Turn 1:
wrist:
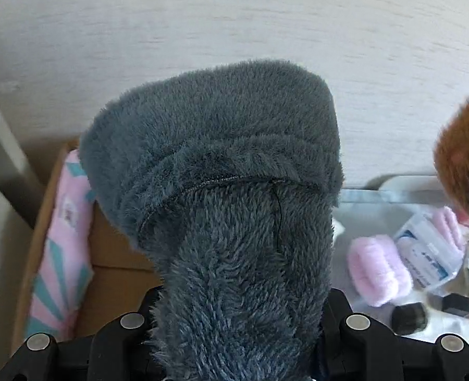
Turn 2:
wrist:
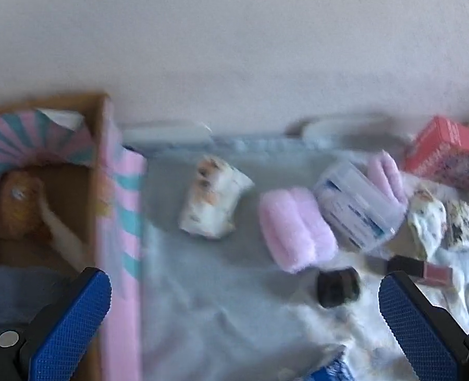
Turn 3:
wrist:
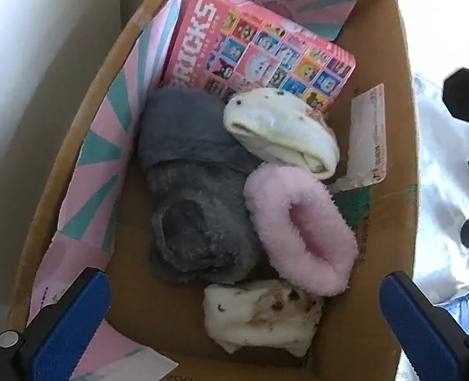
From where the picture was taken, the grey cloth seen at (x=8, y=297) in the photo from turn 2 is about 22.1 cm away.
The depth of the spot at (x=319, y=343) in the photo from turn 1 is 7.3 cm.
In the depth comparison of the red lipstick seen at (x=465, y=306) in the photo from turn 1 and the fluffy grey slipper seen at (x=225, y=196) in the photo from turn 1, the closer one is the fluffy grey slipper.
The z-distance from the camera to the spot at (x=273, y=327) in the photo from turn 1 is 6.7 cm.
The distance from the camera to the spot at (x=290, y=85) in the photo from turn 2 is 29.4 cm.
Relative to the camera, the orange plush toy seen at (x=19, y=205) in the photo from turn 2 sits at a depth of 25.7 cm.
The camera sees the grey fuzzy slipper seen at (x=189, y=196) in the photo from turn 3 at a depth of 18.1 cm.
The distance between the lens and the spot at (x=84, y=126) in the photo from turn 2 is 26.3 cm.
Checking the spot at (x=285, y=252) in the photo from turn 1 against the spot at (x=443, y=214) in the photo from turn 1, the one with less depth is the spot at (x=285, y=252) in the photo from turn 1.
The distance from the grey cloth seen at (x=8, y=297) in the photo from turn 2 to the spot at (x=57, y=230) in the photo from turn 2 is 8.0 cm.
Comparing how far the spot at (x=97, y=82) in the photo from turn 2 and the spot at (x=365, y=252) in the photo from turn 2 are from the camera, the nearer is the spot at (x=97, y=82) in the photo from turn 2.
